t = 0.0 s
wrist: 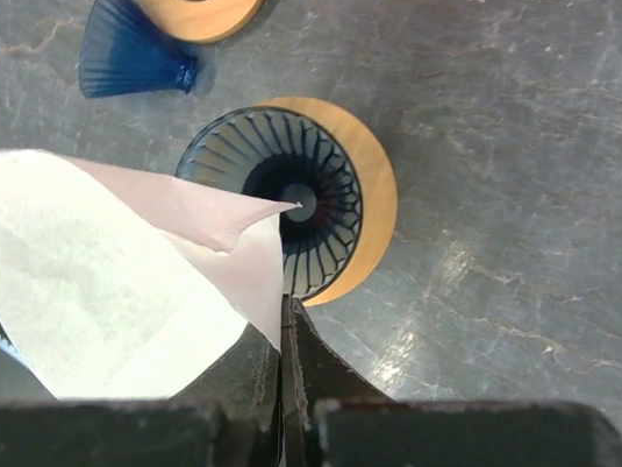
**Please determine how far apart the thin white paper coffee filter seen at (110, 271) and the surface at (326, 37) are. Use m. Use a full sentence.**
The distance from the thin white paper coffee filter seen at (110, 271) to the surface at (326, 37) is 0.325m.

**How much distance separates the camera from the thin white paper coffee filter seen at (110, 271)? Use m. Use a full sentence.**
The camera sees the thin white paper coffee filter seen at (110, 271) at a depth of 0.148m.

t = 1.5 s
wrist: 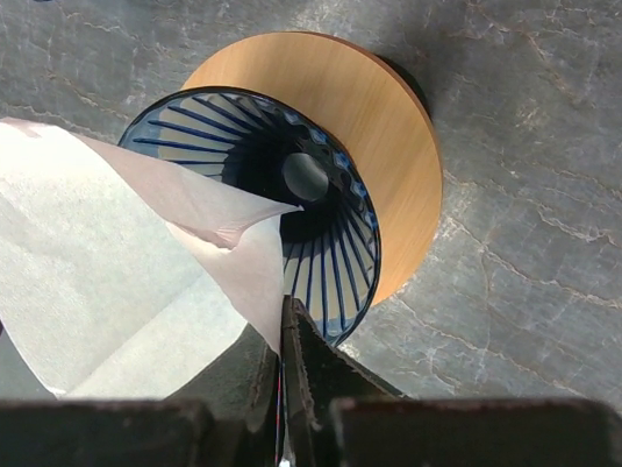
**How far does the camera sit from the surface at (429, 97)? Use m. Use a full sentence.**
The surface at (429, 97) has a depth from the camera of 0.312m.

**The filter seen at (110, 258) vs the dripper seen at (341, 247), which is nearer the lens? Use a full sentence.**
Comparing how far the filter seen at (110, 258) and the dripper seen at (341, 247) are from the camera, the nearer is the filter.

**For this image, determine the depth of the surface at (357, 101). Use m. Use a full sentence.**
The distance from the camera to the surface at (357, 101) comes out to 0.182m.

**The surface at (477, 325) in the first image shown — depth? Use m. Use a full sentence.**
The z-distance from the camera to the surface at (477, 325) in the first image shown is 0.415m.

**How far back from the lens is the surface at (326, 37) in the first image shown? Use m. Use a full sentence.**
Along the camera's viewing axis, the surface at (326, 37) in the first image shown is 0.415m out.

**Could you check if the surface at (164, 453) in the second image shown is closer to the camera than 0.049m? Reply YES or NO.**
YES.

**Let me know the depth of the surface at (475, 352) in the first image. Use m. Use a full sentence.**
Measured from the camera, the surface at (475, 352) in the first image is 0.417m away.

